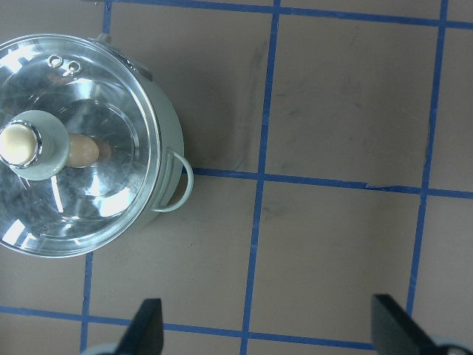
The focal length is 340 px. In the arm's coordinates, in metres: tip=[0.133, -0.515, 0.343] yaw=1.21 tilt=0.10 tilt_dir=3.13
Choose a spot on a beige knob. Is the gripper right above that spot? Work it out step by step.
Beige knob: at (18, 142)
Spot straight below the gripper: (255, 216)
Error right in the image ≈ -0.213 m
Error up in the image ≈ 0.093 m
Image right, in the arm's axes = (cos(yaw), sin(yaw)) = (cos(1.21), sin(1.21)) = (0.353, 0.936)
Image up, in the arm's axes = (-sin(yaw), cos(yaw)) = (-0.936, 0.353)
Move = error right * image right + error up * image up = -0.213 * (0.353, 0.936) + 0.093 * (-0.936, 0.353) = (-0.162, -0.167) m
New position = tip + move = (0.133, -0.515) + (-0.162, -0.167) = (-0.029, -0.682) m
Length of the move = sqrt((-0.162)^2 + (-0.167)^2) = 0.233 m
Lined up (within 0.02 m)? 0.233 >= 0.02, so no
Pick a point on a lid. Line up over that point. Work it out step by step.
Lid: at (79, 138)
Spot straight below the gripper: (255, 216)
Error right in the image ≈ -0.213 m
Error up in the image ≈ 0.109 m
Image right, in the arm's axes = (cos(yaw), sin(yaw)) = (cos(1.21), sin(1.21)) = (0.353, 0.936)
Image up, in the arm's axes = (-sin(yaw), cos(yaw)) = (-0.936, 0.353)
Move = error right * image right + error up * image up = -0.213 * (0.353, 0.936) + 0.109 * (-0.936, 0.353) = (-0.177, -0.161) m
New position = tip + move = (0.133, -0.515) + (-0.177, -0.161) = (-0.044, -0.676) m
Length of the move = sqrt((-0.177)^2 + (-0.161)^2) = 0.239 m
Already lined up (within 0.02 m)? 0.239 >= 0.02, so no
